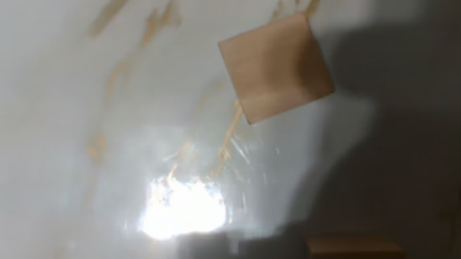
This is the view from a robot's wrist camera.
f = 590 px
### Would the block at pixel 277,69 make it through a 0.014 meters-wide passage?
No

### How far back from the lens is the block at pixel 277,69? Use a full sentence.
The camera is separated from the block at pixel 277,69 by 0.194 meters.

